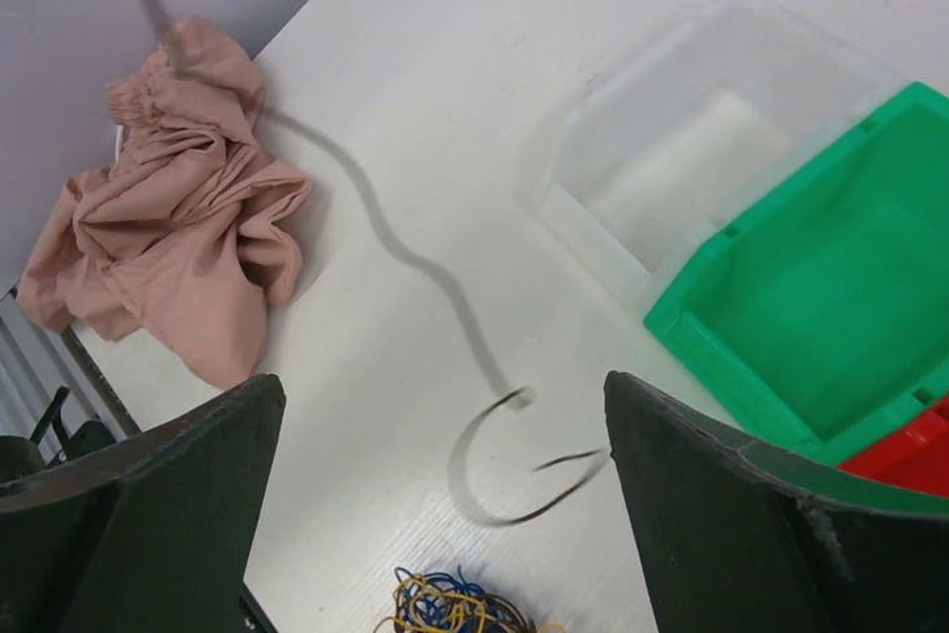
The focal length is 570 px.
The arm's lateral step to align the jaws with the pink cloth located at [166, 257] is 0.229 m left.
In camera coordinates, the pink cloth has a depth of 0.470 m.
